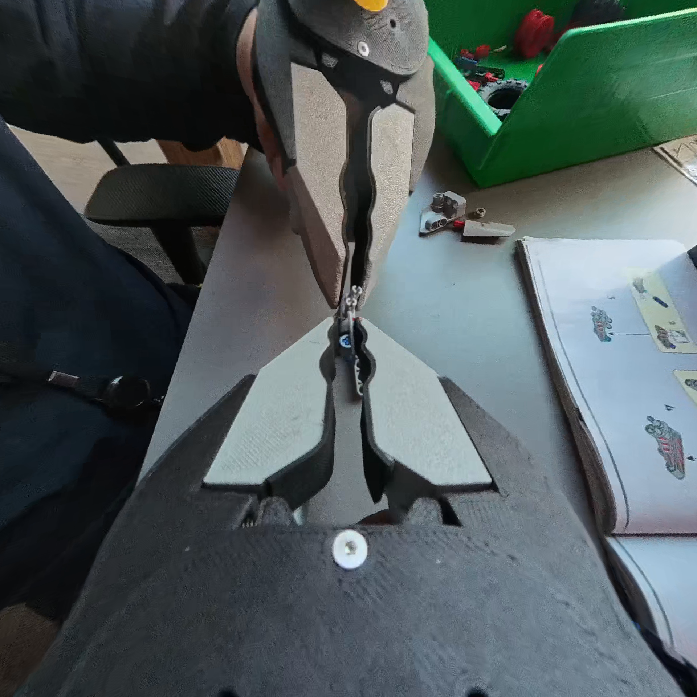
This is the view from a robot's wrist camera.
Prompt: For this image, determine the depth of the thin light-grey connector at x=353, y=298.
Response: About 145 millimetres

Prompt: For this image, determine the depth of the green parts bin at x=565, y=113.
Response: About 199 millimetres

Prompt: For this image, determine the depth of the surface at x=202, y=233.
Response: About 1182 millimetres

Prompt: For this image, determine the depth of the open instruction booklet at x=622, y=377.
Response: About 177 millimetres

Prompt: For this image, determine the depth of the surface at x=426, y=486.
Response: About 64 millimetres

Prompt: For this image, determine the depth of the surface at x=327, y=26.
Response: About 123 millimetres

